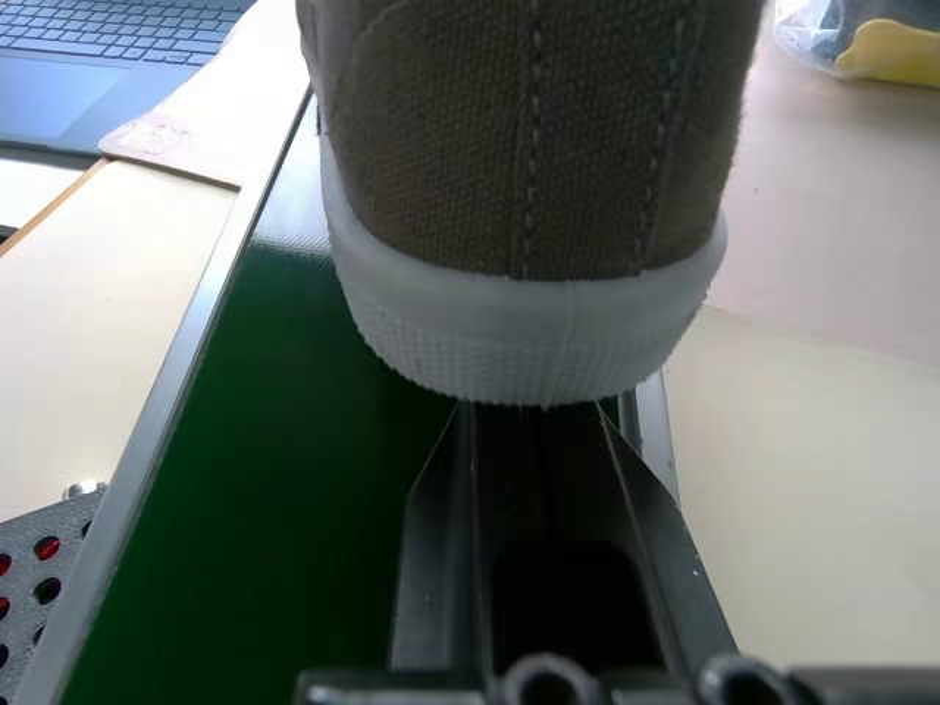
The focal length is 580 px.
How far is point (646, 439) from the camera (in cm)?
10.2
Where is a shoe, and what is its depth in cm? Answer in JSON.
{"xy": [526, 153], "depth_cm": 4.9}
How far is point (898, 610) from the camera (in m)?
0.13
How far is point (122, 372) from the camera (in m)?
0.16
